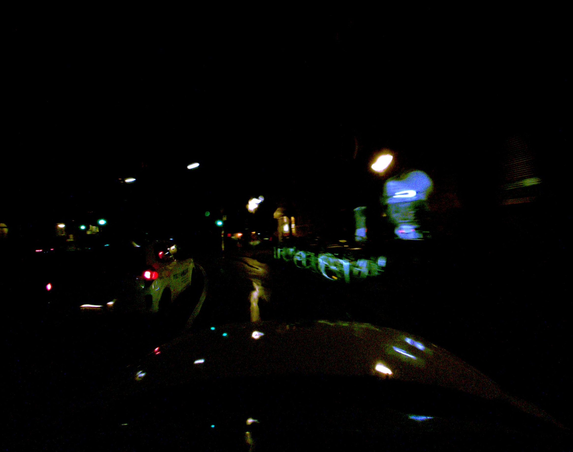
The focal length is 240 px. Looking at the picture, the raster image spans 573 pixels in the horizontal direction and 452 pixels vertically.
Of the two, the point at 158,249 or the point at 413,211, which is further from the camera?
the point at 413,211

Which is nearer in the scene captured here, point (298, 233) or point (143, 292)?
point (143, 292)

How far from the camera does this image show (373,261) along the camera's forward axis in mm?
6245

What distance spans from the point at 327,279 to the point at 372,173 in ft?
26.2

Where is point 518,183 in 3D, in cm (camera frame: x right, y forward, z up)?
(651, 654, 116)

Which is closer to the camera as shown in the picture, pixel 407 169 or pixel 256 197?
pixel 407 169

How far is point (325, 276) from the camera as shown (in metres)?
6.60

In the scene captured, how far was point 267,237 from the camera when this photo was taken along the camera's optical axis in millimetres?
30706

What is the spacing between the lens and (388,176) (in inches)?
450

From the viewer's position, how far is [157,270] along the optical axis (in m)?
4.13

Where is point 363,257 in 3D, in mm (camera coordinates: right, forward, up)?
(1957, 5997, -785)

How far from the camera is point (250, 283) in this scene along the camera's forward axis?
7.21m

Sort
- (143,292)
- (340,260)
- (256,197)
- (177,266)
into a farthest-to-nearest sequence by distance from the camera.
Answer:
1. (256,197)
2. (340,260)
3. (177,266)
4. (143,292)

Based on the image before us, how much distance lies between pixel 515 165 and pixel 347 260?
215 inches

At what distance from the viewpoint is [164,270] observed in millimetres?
4426

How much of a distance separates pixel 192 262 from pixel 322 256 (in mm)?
3746

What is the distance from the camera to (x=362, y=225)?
13.6 meters

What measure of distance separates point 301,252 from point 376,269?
3149mm

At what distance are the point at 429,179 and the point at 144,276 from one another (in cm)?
1000

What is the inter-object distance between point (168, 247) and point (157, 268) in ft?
4.20

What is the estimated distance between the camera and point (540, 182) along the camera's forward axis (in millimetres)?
5886

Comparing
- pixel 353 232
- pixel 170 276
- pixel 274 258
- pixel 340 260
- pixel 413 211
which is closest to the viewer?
pixel 170 276

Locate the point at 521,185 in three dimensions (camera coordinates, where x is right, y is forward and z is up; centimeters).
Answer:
(658, 654, 111)
